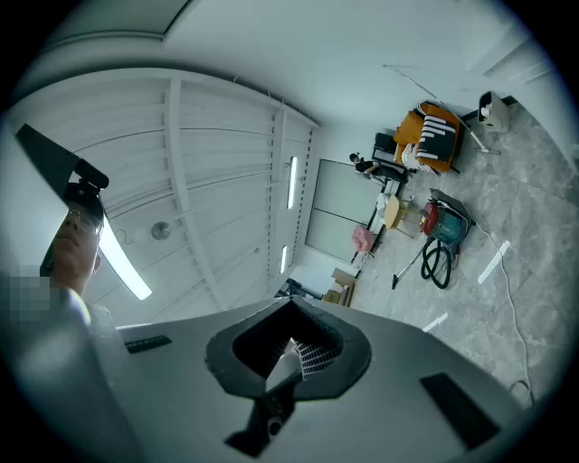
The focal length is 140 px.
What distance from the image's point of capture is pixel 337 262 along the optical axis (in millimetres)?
5342

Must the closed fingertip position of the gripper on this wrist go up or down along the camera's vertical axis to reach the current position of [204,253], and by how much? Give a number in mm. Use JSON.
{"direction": "down", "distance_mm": 254}

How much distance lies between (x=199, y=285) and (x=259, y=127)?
9.580 feet

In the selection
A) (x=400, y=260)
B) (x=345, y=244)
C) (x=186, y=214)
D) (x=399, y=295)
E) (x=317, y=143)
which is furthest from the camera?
(x=345, y=244)

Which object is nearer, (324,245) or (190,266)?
(190,266)

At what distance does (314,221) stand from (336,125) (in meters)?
3.30

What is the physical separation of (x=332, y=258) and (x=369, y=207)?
96.61 inches

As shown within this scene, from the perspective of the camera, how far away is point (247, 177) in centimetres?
228.8

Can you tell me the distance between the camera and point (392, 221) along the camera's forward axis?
1.87 m

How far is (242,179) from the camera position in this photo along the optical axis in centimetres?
219.9

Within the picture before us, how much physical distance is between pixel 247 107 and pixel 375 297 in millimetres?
4310

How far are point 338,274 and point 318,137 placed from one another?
16.769 feet

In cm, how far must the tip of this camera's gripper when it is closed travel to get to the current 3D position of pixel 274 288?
510.6

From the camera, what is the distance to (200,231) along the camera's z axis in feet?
5.88

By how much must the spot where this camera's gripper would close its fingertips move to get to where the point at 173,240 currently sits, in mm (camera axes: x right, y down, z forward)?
(-1485, 51, 1329)

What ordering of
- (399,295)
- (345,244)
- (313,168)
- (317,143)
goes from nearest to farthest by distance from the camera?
(399,295), (317,143), (313,168), (345,244)

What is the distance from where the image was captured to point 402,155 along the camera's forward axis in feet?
6.29

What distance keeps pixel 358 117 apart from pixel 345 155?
1.50 metres

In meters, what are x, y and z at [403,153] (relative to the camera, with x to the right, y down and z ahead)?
(2.052, -1.434, 1.867)

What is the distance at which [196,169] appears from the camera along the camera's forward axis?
146.6 centimetres

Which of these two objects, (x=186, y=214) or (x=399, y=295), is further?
(x=399, y=295)

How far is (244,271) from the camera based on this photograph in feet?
10.07

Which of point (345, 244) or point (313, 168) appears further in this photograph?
point (345, 244)

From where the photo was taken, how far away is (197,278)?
1924mm

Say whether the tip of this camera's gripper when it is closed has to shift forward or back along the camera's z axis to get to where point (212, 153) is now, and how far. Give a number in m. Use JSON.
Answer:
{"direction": "forward", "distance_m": 1.453}

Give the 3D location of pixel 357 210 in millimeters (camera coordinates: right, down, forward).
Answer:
(2238, -720, 4242)

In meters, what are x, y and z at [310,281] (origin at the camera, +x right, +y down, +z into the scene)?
(1.020, 2.476, 6.545)
